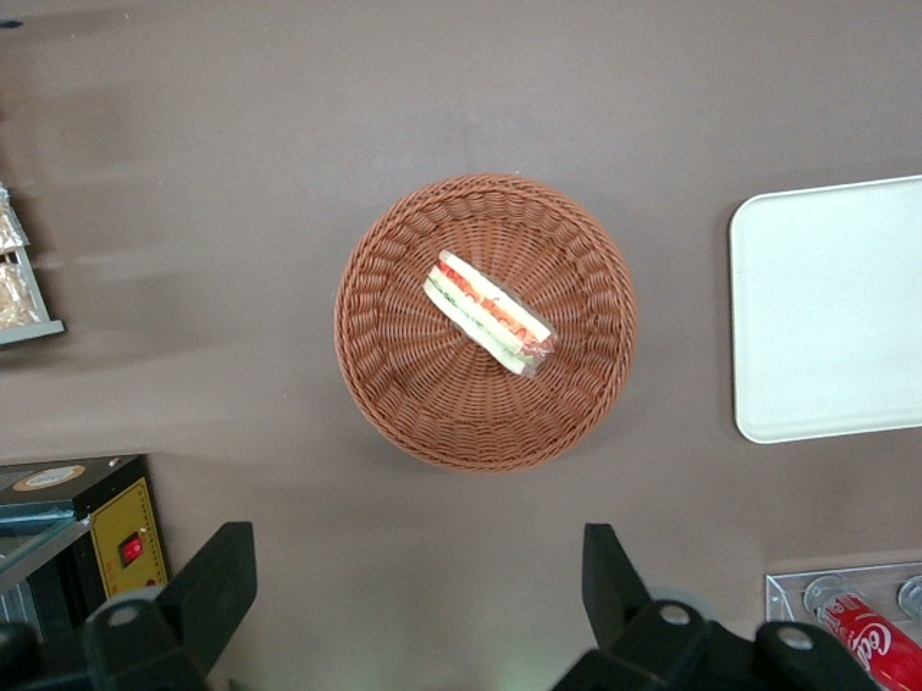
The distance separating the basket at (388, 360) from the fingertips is 17.0 inches.
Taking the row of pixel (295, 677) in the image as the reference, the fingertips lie above it.
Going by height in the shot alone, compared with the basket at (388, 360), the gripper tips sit lower.
